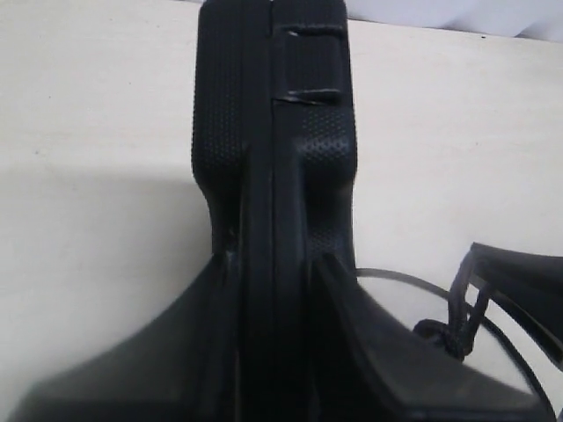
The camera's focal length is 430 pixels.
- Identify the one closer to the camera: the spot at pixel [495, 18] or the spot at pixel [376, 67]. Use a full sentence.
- In this photo, of the spot at pixel [495, 18] and the spot at pixel [376, 67], the one closer to the camera is the spot at pixel [376, 67].
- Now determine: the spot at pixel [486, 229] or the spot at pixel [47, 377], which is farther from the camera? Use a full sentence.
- Between the spot at pixel [486, 229] and the spot at pixel [47, 377], the object deeper in the scene is the spot at pixel [486, 229].
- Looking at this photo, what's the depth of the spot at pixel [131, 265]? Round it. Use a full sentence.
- The z-distance from the camera to the spot at pixel [131, 265] is 29 cm.
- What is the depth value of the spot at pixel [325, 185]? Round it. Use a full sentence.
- In camera coordinates, the spot at pixel [325, 185] has a depth of 12 cm.
